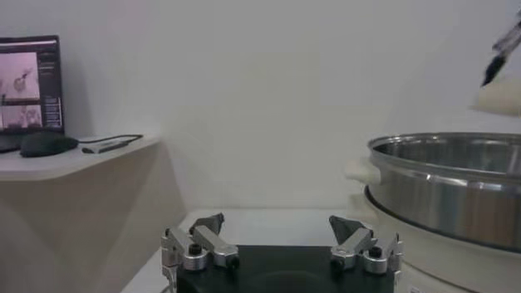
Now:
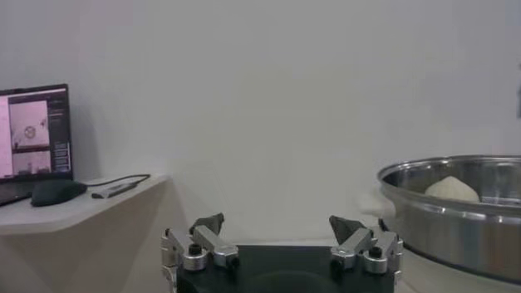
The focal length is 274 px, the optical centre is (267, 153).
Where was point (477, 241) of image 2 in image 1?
[456, 206]
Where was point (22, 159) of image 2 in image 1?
[11, 112]
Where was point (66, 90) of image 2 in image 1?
[56, 42]
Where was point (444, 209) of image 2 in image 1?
[428, 176]
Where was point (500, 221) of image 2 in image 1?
[481, 187]
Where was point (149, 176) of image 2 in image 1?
[141, 136]
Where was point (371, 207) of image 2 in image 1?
[357, 173]
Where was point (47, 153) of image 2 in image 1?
[38, 107]
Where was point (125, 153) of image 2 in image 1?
[117, 113]
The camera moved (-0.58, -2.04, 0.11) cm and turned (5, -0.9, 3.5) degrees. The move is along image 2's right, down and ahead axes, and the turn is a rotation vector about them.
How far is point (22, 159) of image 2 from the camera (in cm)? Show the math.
Match in image 1: (11, 112)
Lens distortion: small
With the camera's turn undone = (11, 112) rotated by (-5, 0.9, -3.5) degrees = (19, 152)
Parallax in y = 152 - 159 = -7 px, too small to triangulate
Estimated depth ~ 69.7 cm
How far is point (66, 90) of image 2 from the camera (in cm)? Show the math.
Match in image 1: (56, 42)
Lens distortion: small
With the camera's turn undone = (56, 42) rotated by (-5, 0.9, -3.5) degrees = (63, 82)
Parallax in y = 82 - 90 = -8 px, too small to triangulate
Estimated depth ~ 68.5 cm
